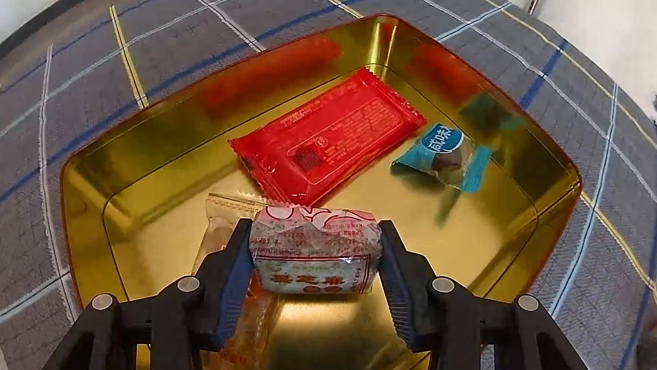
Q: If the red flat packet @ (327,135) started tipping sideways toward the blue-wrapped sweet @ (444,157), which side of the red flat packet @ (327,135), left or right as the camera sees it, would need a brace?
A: right
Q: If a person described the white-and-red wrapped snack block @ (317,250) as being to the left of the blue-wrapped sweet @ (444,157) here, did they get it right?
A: yes
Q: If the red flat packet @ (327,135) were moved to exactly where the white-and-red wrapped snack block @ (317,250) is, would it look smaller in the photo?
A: no
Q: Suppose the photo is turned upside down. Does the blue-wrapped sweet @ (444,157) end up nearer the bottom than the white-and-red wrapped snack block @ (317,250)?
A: yes
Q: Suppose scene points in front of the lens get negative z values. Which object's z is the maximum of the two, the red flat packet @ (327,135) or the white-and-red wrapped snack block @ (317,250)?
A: the white-and-red wrapped snack block
